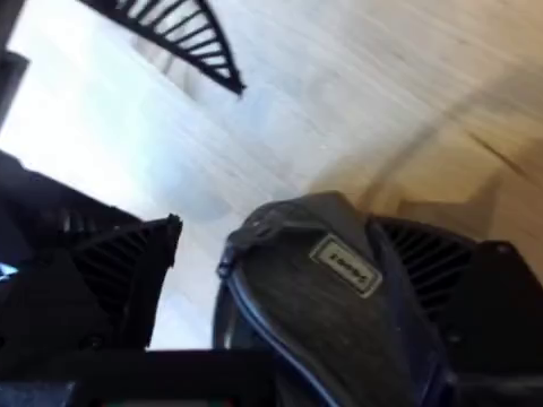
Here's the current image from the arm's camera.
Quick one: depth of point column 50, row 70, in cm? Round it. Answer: 39 cm
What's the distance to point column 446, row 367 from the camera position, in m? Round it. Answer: 0.10 m
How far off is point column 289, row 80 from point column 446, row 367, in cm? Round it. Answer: 21 cm
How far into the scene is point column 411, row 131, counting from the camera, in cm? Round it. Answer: 23 cm
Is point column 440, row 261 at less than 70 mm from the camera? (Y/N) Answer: N
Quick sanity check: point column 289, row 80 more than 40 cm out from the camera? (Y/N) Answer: N
